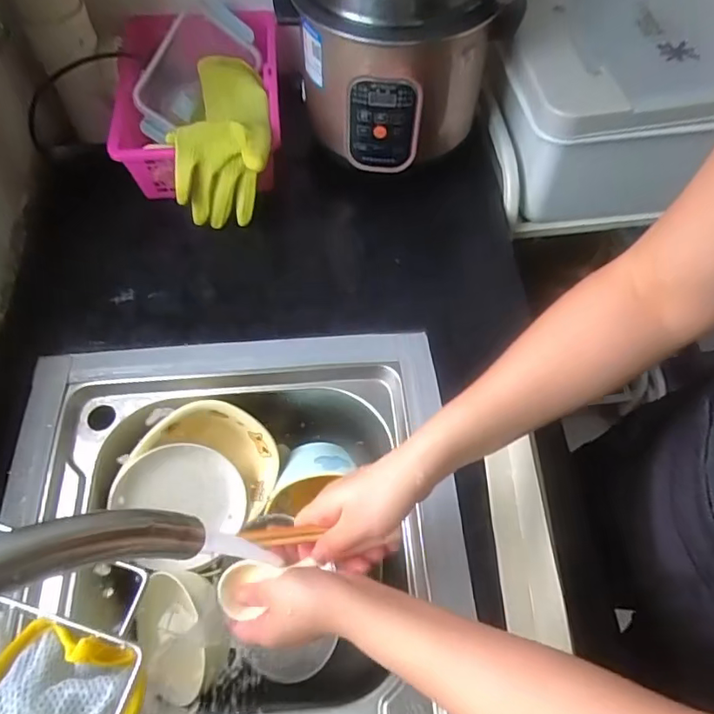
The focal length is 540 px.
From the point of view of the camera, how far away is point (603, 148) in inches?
26.05

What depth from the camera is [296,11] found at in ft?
1.998

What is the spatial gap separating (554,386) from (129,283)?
1.656ft

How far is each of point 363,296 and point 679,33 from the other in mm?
476

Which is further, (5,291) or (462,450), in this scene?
(5,291)

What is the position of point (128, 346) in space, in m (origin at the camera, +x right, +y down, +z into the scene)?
(-0.263, -0.012, 0.613)

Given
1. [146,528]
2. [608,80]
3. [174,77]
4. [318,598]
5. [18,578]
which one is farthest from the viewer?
[174,77]

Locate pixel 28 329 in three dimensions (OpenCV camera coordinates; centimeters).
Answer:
(-42.3, -3.5, 68.1)

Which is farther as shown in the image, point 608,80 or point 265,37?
point 265,37

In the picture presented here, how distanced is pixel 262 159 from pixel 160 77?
230 mm

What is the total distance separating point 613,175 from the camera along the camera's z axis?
701mm

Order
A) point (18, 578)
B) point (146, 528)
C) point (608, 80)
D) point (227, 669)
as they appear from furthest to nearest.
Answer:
point (608, 80), point (227, 669), point (146, 528), point (18, 578)

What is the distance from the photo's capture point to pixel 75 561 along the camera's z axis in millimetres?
209

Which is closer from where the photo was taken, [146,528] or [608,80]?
[146,528]

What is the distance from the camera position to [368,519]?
1.259 feet

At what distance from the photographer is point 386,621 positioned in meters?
0.350

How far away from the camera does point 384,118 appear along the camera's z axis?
2.039ft

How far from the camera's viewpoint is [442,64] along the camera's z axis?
0.605 meters

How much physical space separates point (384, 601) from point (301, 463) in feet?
0.894

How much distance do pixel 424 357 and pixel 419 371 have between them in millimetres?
17

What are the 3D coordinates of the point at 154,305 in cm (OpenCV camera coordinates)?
(-24.0, -6.0, 63.4)

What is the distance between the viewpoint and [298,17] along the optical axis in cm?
61.0

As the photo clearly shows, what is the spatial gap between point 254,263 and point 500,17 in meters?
0.373
